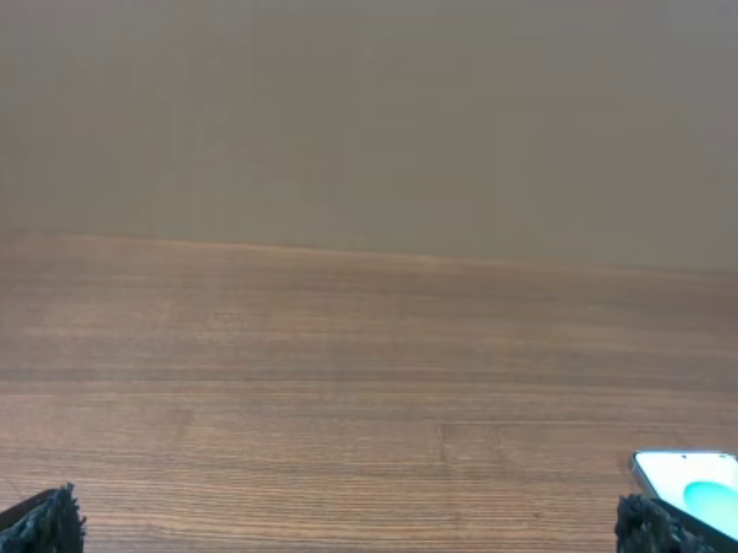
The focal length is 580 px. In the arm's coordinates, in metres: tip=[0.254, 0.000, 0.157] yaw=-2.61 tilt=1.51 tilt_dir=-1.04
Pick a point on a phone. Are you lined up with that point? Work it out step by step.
Phone: pixel (701, 481)
Spot straight below the gripper: below the image
Offset right in the image ≈ 0.219 m
Offset up in the image ≈ 0.188 m
Image right, in the arm's axes = (cos(yaw), sin(yaw)) = (cos(-2.61), sin(-2.61)) = (-0.862, -0.507)
Image up, in the arm's axes = (-sin(yaw), cos(yaw)) = (0.507, -0.862)
Move = offset right × image right + offset up × image up = 0.219 × (-0.862, -0.507) + 0.188 × (0.507, -0.862) = (-0.093, -0.273) m
Target = tip + move = (0.254, 0.000) + (-0.093, -0.273) = (0.161, -0.273) m
Distance to move = √((-0.093)² + (-0.273)²) = 0.288 m
Lined up (within 0.02 m)? 0.288 ≥ 0.02, so no
